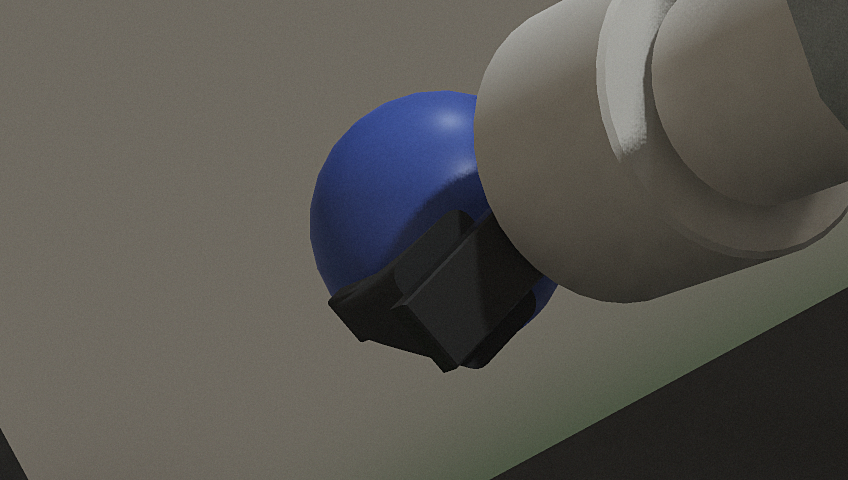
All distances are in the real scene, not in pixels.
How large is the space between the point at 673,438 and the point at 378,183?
4.23 metres

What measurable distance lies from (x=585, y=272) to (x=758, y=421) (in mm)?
4122

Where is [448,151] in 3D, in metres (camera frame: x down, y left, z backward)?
(-0.018, -0.005, -0.563)

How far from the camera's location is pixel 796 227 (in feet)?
1.60

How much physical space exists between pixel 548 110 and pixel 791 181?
0.05m

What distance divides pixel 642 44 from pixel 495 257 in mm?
55

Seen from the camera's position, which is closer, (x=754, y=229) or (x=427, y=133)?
(x=754, y=229)

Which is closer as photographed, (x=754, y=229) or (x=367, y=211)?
(x=754, y=229)

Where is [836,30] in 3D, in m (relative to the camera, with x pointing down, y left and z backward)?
(-0.031, -0.061, -0.403)

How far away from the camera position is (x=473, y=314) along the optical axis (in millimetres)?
508

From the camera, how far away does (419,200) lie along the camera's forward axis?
1.835ft

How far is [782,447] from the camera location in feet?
14.29

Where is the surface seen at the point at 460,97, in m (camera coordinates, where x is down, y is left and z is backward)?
(-0.030, -0.008, -0.578)

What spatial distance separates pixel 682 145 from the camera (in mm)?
473

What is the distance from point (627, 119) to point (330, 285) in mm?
121

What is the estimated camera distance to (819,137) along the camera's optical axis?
44.8 cm

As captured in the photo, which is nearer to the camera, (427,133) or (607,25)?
(607,25)

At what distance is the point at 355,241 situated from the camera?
0.57 meters

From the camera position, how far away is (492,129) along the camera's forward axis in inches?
19.99

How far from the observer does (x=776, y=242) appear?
19.11 inches

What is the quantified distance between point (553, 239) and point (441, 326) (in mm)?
26
